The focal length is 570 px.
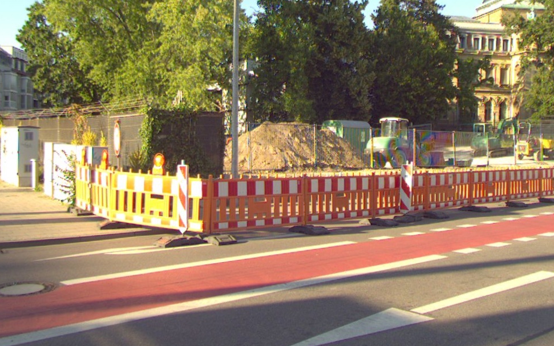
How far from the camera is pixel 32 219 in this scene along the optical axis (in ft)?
36.4

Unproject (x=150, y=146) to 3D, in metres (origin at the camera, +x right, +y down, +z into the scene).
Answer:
(-3.45, -0.71, 15.35)

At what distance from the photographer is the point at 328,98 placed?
5154cm

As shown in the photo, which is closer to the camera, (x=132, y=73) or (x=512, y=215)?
(x=512, y=215)

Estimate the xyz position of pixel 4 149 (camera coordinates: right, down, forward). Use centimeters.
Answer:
(-928, -79, 1897)

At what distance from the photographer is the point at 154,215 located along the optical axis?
40.0 feet

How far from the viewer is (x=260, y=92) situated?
47.4m

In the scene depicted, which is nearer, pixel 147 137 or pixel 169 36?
pixel 147 137

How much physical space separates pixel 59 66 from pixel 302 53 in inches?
791

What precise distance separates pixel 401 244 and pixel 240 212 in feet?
14.8

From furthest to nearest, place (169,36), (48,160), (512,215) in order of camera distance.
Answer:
(169,36) > (48,160) > (512,215)

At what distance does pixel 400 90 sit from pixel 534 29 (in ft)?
105

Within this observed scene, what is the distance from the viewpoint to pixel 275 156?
23.6 meters

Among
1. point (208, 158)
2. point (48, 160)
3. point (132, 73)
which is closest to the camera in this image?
point (48, 160)

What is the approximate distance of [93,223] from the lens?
10.7 meters

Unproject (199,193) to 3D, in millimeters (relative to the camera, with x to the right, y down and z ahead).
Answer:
(-1371, 339, 9937)

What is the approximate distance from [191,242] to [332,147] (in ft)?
57.8

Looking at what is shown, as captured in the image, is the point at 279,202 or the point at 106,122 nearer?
the point at 279,202

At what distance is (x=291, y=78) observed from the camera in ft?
151

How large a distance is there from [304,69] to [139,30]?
17646 millimetres

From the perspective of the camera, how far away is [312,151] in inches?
987

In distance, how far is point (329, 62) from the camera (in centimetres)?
5069

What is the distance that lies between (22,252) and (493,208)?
38.7ft
